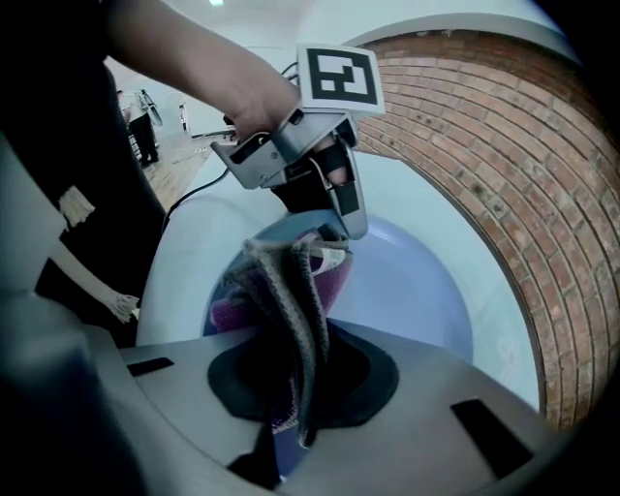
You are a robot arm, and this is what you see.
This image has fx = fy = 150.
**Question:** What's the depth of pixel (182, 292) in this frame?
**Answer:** Approximately 11.4 centimetres.

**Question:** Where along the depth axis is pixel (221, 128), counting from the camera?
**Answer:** Approximately 276.4 centimetres.

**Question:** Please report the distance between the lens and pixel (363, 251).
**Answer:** Approximately 16.9 centimetres.

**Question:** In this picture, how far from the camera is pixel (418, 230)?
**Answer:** Approximately 23.2 centimetres.

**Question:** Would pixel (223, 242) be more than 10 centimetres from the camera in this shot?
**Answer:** Yes.

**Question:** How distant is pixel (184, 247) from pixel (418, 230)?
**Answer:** Approximately 36.3 centimetres.

